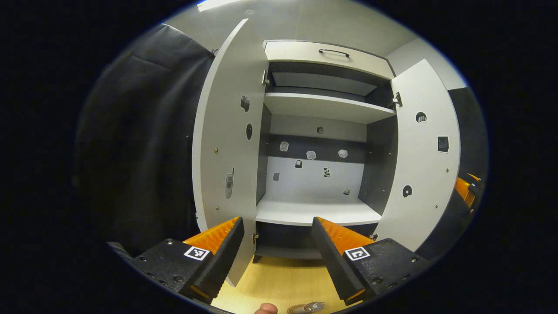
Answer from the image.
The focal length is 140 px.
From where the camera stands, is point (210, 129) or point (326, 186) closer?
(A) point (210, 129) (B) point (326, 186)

A

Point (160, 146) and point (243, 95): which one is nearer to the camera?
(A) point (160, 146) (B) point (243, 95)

B

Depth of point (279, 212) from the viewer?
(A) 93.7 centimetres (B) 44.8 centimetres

B

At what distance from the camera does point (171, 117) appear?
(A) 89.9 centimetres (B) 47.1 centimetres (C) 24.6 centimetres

B

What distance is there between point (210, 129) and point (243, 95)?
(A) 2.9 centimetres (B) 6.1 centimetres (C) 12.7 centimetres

C

